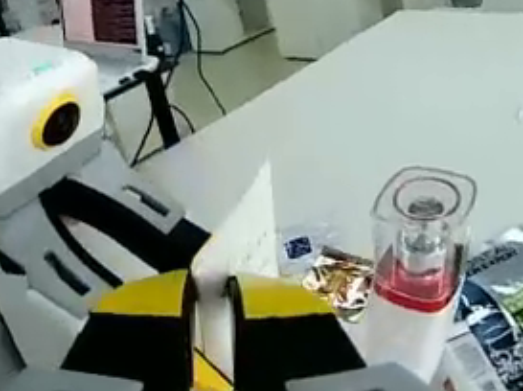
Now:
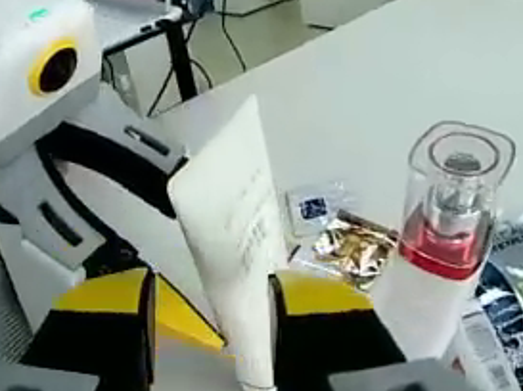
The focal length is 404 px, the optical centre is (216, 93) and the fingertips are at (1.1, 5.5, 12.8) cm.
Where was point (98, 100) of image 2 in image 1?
[100, 157]
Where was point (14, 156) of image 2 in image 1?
[18, 207]
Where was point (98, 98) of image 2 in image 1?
[100, 155]
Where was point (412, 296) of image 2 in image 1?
[390, 330]
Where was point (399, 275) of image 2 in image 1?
[376, 312]
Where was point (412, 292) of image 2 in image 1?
[390, 327]
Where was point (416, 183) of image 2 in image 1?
[384, 228]
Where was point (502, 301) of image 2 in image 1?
[490, 319]
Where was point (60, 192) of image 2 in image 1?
[65, 242]
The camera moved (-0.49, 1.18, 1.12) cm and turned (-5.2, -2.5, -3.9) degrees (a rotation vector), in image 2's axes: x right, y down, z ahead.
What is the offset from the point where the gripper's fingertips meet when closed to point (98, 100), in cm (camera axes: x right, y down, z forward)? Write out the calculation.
In image 1: (100, 157)
Lens distortion: too large to triangulate
Depth ≈ 21.1 cm
Right of the camera = (x − centre x) × depth / focal length = (98 − 216) × 21.1 / 404 = -6.2 cm
Down from the camera = (y − centre y) × depth / focal length = (100 − 93) × 21.1 / 404 = 0.4 cm
Offset = (right, down, depth) − fingertips = (-6.2, 0.4, 21.1) − (1.1, 5.5, 12.8) = (-7.3, -5.1, 8.3) cm
Between the fingers? no
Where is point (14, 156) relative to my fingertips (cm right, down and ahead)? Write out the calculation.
In image 1: (18, 207)
Lens distortion: too large to triangulate
Depth ≈ 16.7 cm
Right of the camera ≈ -9.2 cm
Down from the camera ≈ 2.9 cm
Offset = (right, down, depth) − fingertips = (-9.2, 2.9, 16.7) − (1.1, 5.5, 12.8) = (-10.3, -2.6, 3.9) cm
Between the fingers? no
